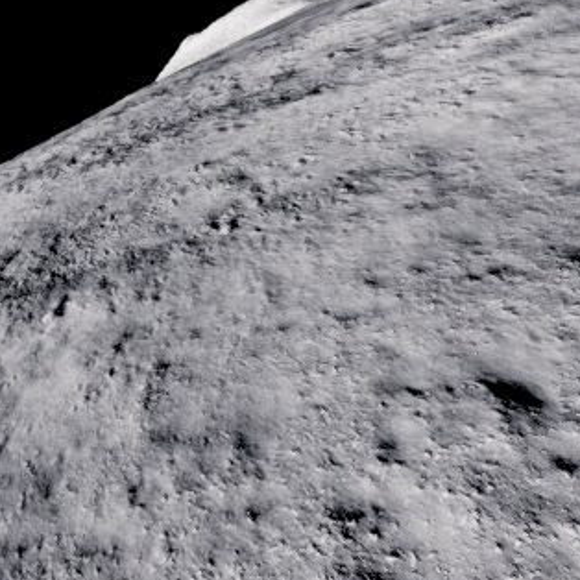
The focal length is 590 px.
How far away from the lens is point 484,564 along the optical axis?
22.3 feet

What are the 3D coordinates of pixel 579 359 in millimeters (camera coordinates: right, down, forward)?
(4051, 941, 8492)

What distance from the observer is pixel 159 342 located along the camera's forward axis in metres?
13.4

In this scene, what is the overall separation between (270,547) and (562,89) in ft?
43.9

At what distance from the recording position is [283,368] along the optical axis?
10.9 metres

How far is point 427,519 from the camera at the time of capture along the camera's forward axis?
747cm

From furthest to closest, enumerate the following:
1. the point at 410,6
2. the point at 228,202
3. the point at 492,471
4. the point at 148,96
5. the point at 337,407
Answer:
1. the point at 148,96
2. the point at 410,6
3. the point at 228,202
4. the point at 337,407
5. the point at 492,471

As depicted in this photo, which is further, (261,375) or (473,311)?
(261,375)

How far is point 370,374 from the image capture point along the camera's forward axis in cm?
987

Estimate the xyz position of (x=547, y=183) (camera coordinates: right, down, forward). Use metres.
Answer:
(5.29, -2.23, 12.19)

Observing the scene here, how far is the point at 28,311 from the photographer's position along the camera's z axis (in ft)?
60.2

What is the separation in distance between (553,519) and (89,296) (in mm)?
13881

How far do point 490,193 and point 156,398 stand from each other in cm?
823

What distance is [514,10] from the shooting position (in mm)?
22135

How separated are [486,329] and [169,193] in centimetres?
1594

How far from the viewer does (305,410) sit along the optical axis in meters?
9.79

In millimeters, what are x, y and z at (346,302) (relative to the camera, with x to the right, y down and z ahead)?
(1102, 199, 11758)

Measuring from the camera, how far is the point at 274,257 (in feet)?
47.6

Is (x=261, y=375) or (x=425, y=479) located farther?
(x=261, y=375)

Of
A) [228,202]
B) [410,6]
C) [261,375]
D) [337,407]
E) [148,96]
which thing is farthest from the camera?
[148,96]

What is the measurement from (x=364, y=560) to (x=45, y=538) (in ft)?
17.9

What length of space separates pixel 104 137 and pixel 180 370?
3997 cm

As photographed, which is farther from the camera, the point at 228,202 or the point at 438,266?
the point at 228,202
